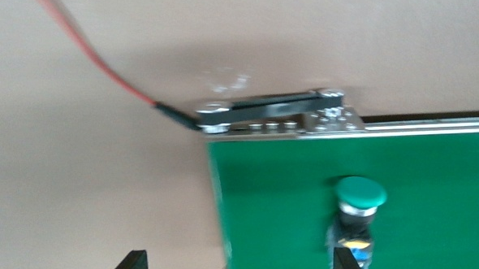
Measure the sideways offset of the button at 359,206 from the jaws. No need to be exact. 0.09 m right
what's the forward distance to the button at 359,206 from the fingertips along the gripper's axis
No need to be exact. 0.09 m
